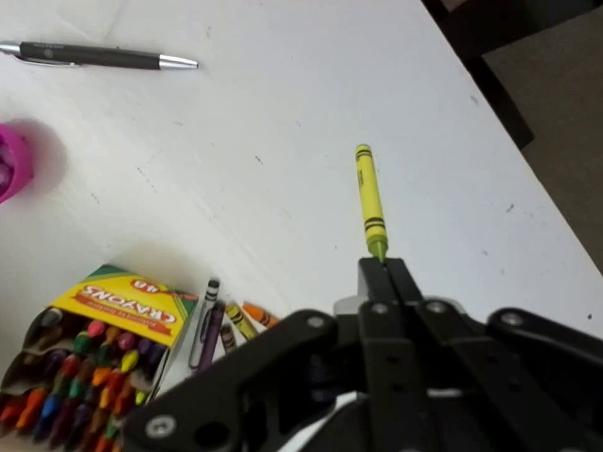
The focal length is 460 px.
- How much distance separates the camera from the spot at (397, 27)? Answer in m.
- 0.317 m.
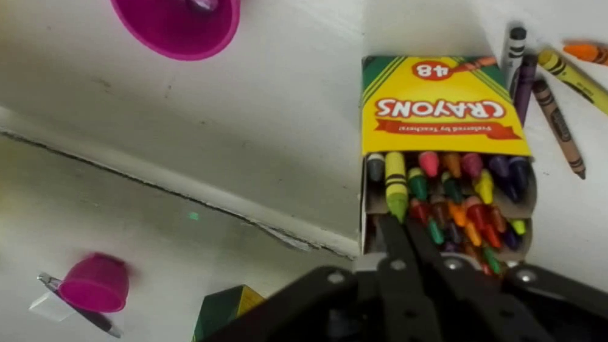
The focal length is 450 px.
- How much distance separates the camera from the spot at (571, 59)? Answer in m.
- 0.241 m.
